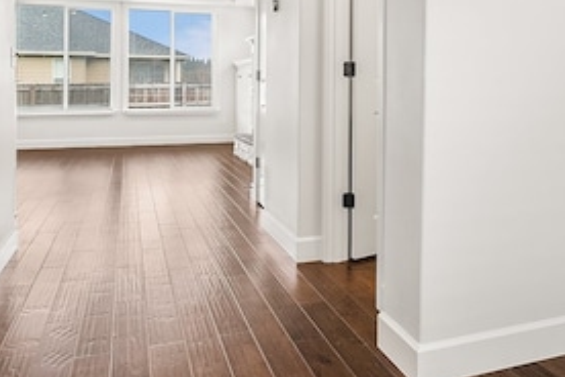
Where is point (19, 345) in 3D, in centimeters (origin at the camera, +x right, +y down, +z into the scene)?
(-95, 56, 261)

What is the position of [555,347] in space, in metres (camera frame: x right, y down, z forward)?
(1.02, 0.59, 2.14)

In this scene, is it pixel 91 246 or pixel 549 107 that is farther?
pixel 91 246

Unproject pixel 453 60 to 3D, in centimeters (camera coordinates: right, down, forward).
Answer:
(58, -43, 189)

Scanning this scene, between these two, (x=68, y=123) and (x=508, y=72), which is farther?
(x=68, y=123)

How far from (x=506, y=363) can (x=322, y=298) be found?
3.36 ft

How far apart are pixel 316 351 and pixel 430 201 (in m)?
0.77

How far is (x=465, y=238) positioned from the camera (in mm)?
2004

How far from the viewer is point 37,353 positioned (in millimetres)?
2520

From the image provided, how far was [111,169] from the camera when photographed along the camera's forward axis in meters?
7.41

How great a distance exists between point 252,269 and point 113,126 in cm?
699

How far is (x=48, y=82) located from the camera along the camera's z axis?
9.61 metres

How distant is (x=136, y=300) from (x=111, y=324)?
28 cm

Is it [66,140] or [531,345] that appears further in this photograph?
[66,140]

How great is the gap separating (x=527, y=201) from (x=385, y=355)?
773mm

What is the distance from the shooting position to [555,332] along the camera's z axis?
84.0 inches

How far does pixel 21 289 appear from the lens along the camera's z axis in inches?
128

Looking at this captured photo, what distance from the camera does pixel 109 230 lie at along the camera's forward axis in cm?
440

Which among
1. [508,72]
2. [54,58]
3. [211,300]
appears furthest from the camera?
[54,58]

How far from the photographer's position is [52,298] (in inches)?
123

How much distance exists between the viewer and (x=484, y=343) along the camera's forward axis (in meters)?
2.06

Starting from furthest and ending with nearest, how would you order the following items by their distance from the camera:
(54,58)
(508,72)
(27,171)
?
(54,58) → (27,171) → (508,72)

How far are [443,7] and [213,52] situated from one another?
334 inches
